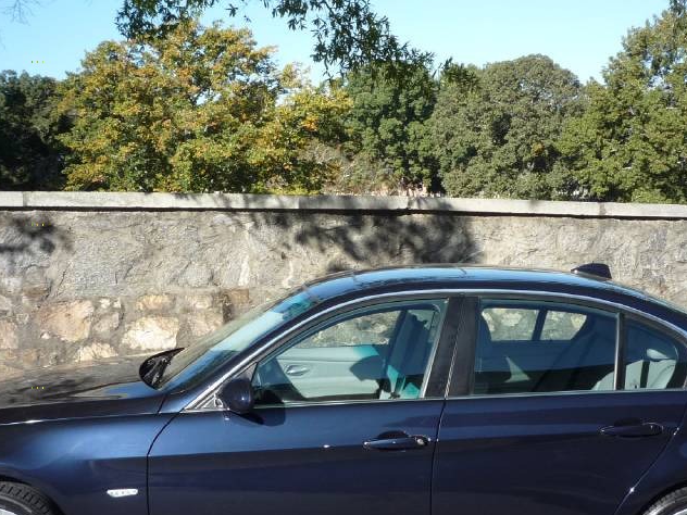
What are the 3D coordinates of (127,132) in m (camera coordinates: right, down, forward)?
(-7.78, -4.53, 34.57)

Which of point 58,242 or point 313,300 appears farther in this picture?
point 58,242

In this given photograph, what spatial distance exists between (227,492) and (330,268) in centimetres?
349

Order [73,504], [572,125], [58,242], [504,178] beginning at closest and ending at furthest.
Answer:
[73,504], [58,242], [572,125], [504,178]

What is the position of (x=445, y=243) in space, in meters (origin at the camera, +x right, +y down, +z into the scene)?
(0.78, -0.10, 7.24)

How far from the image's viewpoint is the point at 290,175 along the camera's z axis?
35.5 meters

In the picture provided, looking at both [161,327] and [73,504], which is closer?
[73,504]

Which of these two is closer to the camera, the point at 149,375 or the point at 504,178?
the point at 149,375

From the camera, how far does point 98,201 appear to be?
6.74 meters

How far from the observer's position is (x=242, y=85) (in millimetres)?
35927

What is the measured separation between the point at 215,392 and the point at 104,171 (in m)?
32.2

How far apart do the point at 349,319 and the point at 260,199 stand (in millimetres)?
2964

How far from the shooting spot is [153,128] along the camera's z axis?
34.8m

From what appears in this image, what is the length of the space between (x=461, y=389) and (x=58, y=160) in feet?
138

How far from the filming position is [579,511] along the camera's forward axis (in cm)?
386

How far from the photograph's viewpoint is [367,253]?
23.7 feet

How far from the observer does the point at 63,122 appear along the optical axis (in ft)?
145

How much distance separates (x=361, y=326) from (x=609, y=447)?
1170 millimetres

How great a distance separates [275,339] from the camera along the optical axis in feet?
13.1

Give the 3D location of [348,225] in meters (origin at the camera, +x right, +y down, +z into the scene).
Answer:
(0.04, -0.24, 7.16)

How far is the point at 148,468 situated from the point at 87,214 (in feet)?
11.0

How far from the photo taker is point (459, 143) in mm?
61585

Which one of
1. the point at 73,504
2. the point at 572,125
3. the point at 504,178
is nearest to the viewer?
the point at 73,504
